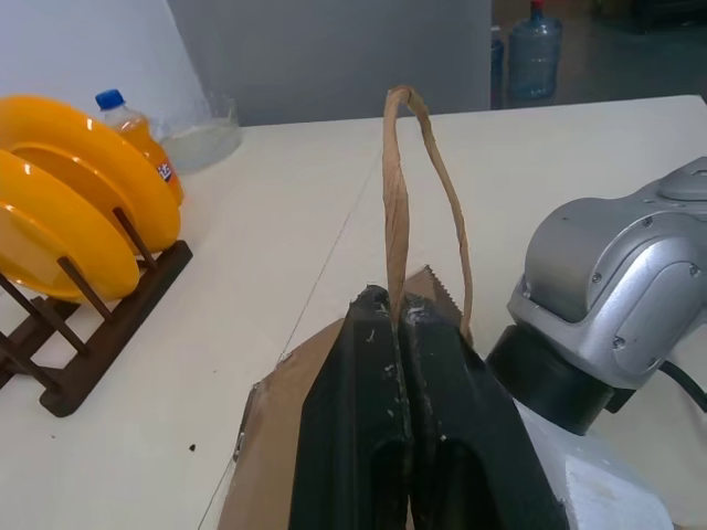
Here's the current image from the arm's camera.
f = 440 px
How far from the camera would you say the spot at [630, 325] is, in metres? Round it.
0.17 metres
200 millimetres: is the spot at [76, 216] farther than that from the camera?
Yes
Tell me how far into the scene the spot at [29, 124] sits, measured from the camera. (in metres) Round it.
0.34 metres
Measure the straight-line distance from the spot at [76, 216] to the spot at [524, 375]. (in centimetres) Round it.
32 centimetres
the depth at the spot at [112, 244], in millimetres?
346 millimetres
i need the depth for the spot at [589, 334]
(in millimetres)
171 millimetres
